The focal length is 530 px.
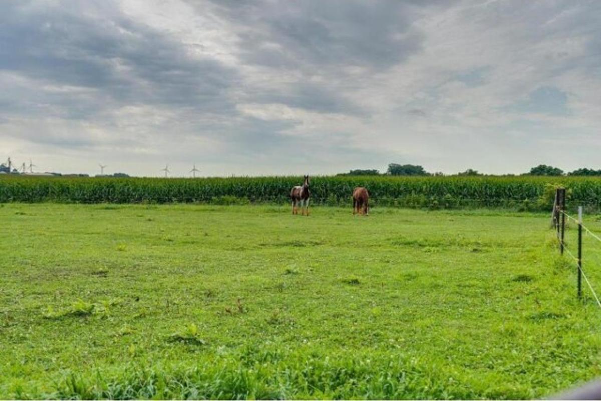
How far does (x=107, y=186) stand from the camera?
35.9m

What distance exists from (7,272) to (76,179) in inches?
1294

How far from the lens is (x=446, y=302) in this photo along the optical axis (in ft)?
25.0

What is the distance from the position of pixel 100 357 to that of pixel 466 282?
5962mm

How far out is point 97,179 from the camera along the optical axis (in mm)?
38312

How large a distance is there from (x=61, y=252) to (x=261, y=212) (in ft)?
48.6

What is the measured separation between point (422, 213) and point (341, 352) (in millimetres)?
21595

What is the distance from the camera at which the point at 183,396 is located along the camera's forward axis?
13.7ft

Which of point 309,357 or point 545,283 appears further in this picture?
point 545,283

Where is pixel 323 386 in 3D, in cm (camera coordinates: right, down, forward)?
(20, 159, 455)

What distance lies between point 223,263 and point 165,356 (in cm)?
558

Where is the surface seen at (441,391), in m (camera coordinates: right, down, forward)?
(1.18, 1.59, 4.43)

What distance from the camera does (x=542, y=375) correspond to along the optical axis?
4.87 metres

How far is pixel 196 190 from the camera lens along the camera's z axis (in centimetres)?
3525

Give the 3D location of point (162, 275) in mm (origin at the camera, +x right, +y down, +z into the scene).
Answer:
(-2491, 1356, 9531)

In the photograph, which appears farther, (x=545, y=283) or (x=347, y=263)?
(x=347, y=263)

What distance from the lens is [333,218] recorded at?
22656 mm

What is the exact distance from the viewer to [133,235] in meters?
15.8

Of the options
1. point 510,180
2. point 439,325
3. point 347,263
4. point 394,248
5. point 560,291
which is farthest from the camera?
point 510,180

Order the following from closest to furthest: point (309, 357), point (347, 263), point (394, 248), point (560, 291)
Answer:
point (309, 357)
point (560, 291)
point (347, 263)
point (394, 248)

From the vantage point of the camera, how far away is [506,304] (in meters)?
7.49

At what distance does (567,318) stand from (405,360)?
9.55 feet

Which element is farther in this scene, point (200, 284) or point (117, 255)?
point (117, 255)
